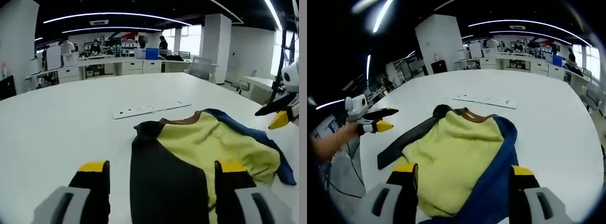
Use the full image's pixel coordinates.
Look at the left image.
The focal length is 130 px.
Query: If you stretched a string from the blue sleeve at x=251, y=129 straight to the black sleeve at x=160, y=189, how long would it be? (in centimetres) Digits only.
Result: 32.5
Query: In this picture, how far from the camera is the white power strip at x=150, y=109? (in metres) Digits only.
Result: 0.429
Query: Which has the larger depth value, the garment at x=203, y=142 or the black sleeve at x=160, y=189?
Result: garment
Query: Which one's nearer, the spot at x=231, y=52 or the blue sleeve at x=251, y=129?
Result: blue sleeve at x=251, y=129
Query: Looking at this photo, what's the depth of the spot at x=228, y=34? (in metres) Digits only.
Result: 3.207
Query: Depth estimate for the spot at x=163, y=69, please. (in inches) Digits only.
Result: 141.1
